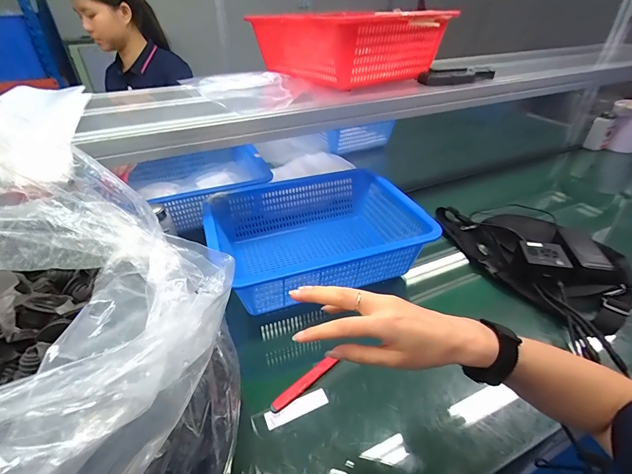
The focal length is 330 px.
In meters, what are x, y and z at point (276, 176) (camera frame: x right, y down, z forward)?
(-0.123, -0.187, 1.034)

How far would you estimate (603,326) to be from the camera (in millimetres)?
525

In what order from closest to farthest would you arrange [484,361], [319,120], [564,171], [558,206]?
1. [484,361]
2. [319,120]
3. [564,171]
4. [558,206]

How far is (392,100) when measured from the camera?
598 millimetres

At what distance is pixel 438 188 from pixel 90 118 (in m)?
0.866

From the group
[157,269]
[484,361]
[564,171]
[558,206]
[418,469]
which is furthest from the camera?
[558,206]

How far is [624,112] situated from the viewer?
108.6 centimetres

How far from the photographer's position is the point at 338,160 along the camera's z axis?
103.3 cm

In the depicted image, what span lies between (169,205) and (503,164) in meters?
0.982

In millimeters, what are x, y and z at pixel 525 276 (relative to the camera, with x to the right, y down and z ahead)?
(389, 74, 622)

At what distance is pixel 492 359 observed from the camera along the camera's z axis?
30.2 cm

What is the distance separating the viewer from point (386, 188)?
0.732 meters

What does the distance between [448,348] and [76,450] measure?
0.873 ft

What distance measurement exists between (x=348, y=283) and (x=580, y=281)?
41.8 centimetres

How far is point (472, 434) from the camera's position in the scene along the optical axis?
429mm

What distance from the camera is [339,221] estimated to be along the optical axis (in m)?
0.811

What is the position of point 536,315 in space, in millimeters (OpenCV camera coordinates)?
(380, 135, 576)

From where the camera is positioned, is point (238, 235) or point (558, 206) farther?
point (558, 206)

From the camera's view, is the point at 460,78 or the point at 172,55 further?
the point at 172,55

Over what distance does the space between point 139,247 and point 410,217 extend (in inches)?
19.67

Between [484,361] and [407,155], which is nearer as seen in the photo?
[484,361]

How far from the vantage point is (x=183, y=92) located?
685mm

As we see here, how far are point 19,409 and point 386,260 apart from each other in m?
0.505
